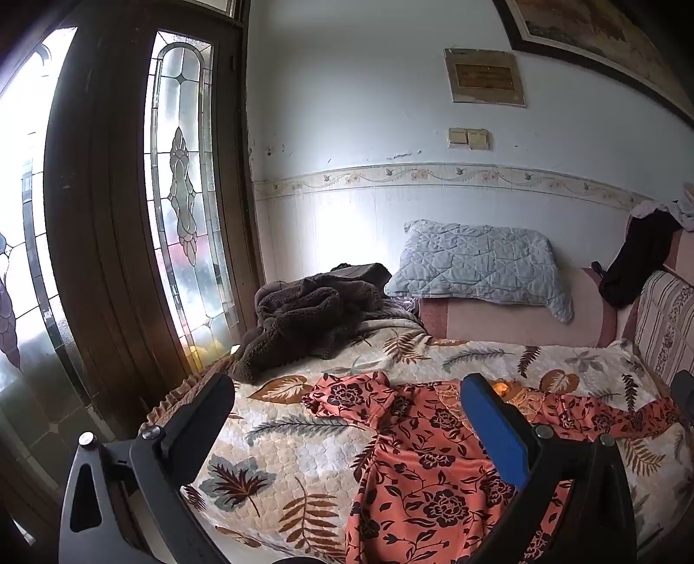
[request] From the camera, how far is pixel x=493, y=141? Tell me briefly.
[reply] Approximately 82.3 centimetres.
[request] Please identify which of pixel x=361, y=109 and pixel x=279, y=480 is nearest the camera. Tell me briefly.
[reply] Pixel x=279, y=480 is closer to the camera.
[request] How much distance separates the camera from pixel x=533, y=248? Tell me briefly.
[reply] Roughly 75.0 centimetres from the viewpoint.
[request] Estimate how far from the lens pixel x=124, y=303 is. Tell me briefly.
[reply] 69.7 centimetres from the camera.
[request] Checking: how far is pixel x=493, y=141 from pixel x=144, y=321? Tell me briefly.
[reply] That's roughly 153.3 centimetres.
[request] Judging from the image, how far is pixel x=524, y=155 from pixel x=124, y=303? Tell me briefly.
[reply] They're about 162.8 centimetres apart.
